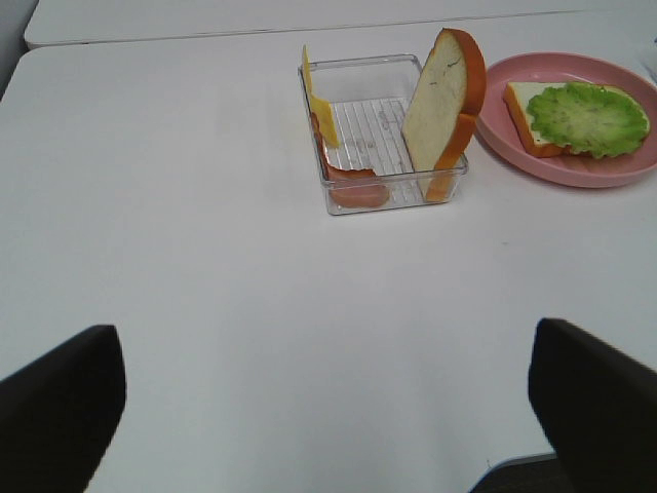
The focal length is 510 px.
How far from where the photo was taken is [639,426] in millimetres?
84

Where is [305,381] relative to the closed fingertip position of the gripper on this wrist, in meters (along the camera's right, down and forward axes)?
(-0.016, 0.084, 0.254)

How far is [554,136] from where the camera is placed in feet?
1.69

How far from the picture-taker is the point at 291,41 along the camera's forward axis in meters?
0.68

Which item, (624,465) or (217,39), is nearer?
(624,465)

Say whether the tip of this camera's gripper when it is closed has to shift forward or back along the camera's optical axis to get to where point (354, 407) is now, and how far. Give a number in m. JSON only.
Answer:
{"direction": "forward", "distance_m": 0.242}

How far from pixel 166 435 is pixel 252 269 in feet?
0.48

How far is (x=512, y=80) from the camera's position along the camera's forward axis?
602 millimetres

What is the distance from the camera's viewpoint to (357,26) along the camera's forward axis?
704mm

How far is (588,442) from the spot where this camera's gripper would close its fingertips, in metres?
0.06

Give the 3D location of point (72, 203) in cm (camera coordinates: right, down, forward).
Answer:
(-24.2, -1.9, 48.7)

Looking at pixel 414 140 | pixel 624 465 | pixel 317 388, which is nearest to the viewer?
pixel 624 465

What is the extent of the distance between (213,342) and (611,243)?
1.178ft

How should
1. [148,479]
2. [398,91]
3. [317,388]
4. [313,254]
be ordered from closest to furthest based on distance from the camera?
[148,479], [317,388], [313,254], [398,91]

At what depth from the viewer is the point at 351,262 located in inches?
17.53

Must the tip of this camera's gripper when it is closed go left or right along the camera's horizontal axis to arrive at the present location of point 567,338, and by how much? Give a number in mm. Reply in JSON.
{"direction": "right", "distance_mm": 50}

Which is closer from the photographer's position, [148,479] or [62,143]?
[148,479]

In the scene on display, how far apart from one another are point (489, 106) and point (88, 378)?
55.3cm

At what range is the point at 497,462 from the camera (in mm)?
340

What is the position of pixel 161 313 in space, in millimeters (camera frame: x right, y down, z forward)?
(-133, 72, 410)

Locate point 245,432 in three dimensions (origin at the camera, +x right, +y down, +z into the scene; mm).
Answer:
(-56, 144, 351)

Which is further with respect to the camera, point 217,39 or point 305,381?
point 217,39

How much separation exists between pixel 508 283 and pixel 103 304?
0.34 metres

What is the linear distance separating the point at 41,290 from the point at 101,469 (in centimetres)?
16.4

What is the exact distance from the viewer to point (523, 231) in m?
0.47

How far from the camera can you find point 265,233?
46.5 centimetres

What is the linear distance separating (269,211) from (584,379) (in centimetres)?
40.0
